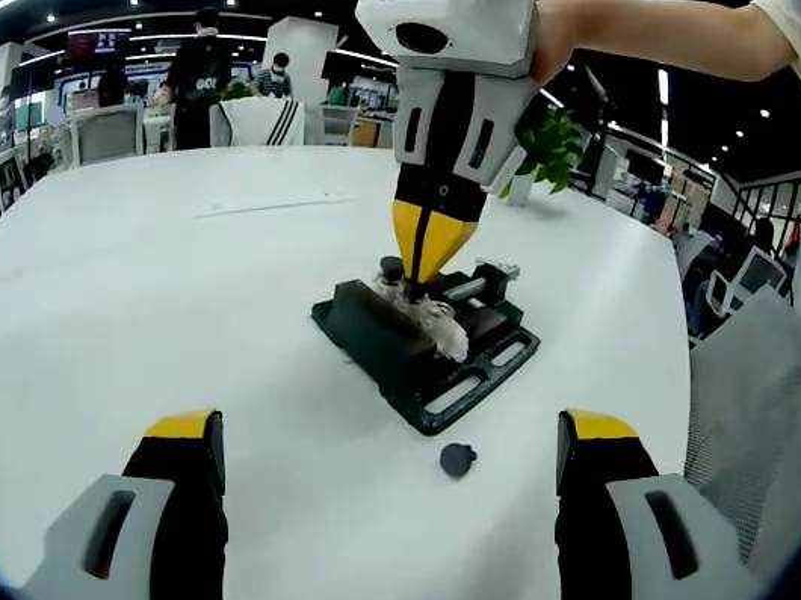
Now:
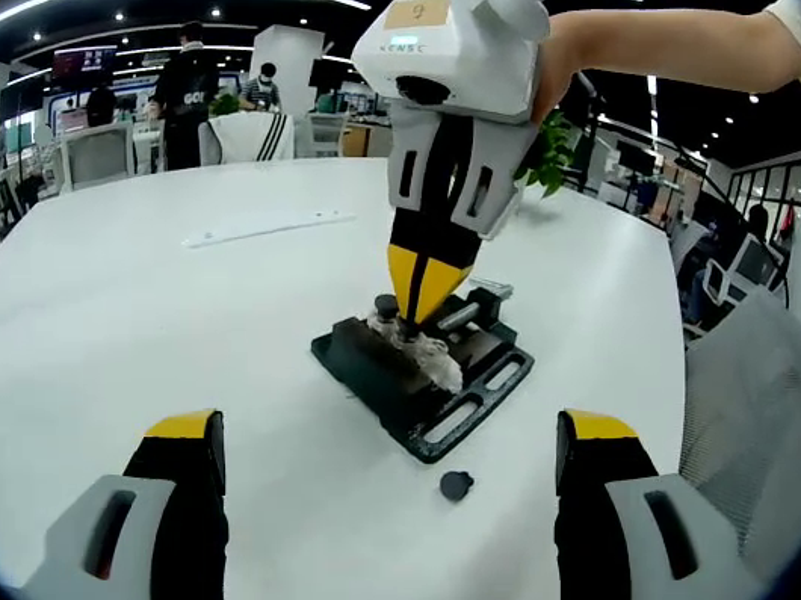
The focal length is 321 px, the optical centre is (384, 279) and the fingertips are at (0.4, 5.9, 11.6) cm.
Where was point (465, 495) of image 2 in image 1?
[468, 470]
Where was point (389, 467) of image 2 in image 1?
[388, 438]
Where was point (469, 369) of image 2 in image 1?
[474, 340]
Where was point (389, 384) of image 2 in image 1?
[390, 347]
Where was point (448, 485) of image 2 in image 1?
[449, 459]
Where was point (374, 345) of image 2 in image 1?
[377, 306]
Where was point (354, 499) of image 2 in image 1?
[349, 469]
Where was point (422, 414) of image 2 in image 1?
[424, 384]
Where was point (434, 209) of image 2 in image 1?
[438, 162]
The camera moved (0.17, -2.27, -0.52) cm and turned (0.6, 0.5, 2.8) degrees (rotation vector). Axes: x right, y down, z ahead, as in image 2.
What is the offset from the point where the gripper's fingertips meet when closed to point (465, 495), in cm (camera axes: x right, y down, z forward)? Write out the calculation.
Match in image 1: (468, 470)
Lens distortion: too large to triangulate
Estimated depth ≈ 15.4 cm
Right of the camera ≈ 4.8 cm
Down from the camera ≈ 12.8 cm
From the fingertips = (right, down, depth) - fingertips = (4.8, 12.8, 15.4) - (0.4, 5.9, 11.6) = (4.4, 6.9, 3.8) cm
Between the fingers? no
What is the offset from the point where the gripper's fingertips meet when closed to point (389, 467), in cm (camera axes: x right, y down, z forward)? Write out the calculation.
Match in image 1: (388, 438)
Lens distortion: too large to triangulate
Estimated depth ≈ 16.9 cm
Right of the camera ≈ 0.3 cm
Down from the camera ≈ 11.3 cm
From the fingertips = (right, down, depth) - fingertips = (0.3, 11.3, 16.9) - (0.4, 5.9, 11.6) = (-0.1, 5.4, 5.3) cm
Between the fingers? no
